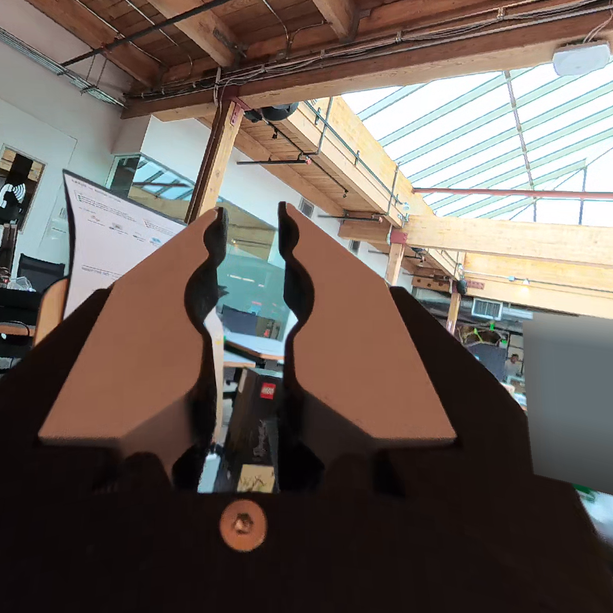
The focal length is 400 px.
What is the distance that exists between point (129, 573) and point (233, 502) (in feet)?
0.046

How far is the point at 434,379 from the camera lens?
0.079 metres

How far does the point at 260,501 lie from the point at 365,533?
0.013m

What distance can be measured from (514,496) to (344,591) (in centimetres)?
2.9

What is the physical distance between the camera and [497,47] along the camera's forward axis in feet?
7.753

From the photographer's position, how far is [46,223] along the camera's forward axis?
4081 mm

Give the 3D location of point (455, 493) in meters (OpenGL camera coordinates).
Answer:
(0.020, -0.025, -0.065)

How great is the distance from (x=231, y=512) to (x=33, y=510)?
2.8 centimetres

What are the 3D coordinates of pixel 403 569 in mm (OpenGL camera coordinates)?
(10, -29, -54)

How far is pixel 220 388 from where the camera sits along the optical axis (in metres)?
0.787

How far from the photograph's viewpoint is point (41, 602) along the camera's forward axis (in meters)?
0.046

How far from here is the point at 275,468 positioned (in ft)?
2.358

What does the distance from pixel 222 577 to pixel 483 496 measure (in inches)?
1.47

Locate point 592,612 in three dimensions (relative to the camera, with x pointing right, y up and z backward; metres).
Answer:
(0.031, -0.034, -0.057)

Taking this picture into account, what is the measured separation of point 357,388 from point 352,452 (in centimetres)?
1.1

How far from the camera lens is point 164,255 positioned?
0.101m

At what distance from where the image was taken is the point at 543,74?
4.333 m

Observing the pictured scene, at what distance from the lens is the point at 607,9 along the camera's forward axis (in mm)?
2108
